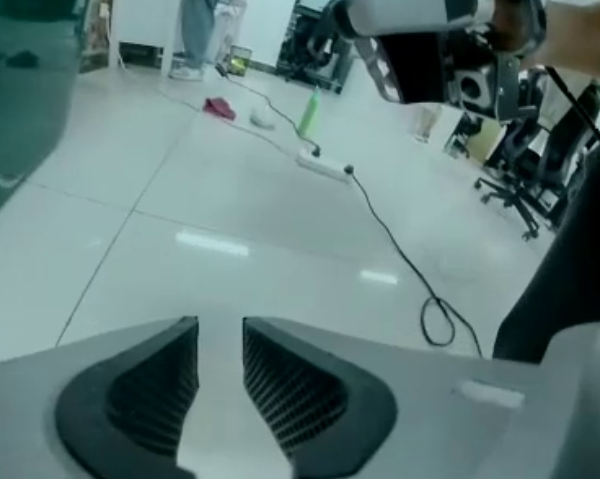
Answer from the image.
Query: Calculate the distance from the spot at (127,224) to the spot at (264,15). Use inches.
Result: 129.8in
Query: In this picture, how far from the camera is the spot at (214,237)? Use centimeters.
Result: 45.3cm
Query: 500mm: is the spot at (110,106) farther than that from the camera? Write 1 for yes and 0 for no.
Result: 1
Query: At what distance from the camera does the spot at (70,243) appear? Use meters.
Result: 0.295m
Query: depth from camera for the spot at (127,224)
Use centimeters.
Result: 38.0cm
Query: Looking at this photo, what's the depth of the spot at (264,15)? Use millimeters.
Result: 2291mm
